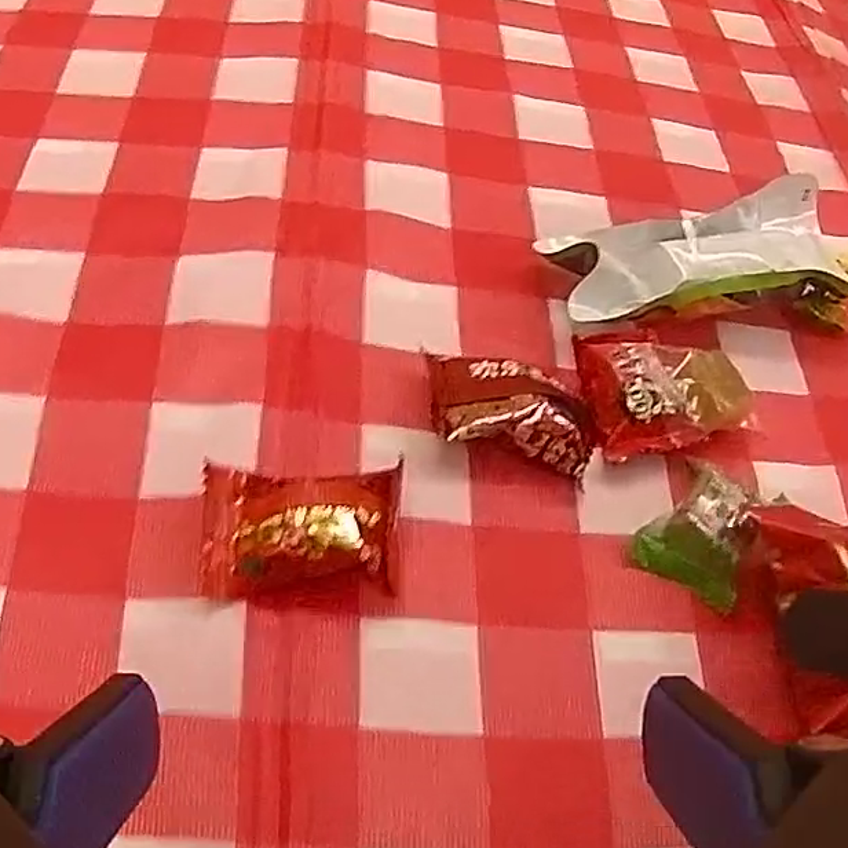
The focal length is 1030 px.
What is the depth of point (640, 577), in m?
0.257
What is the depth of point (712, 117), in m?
0.397
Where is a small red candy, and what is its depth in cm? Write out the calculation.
Pixel: (302, 529)
Edge pixels: (203, 530), (393, 534)
Span in the image = sqrt((393 - 203)^2 + (534 - 530)^2) = 190 px
Physical span: about 4.4 cm
Distance = focal length * physical span / span in the image = 1030 * 4.4 / 190 = 23.9 cm
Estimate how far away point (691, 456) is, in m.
0.282
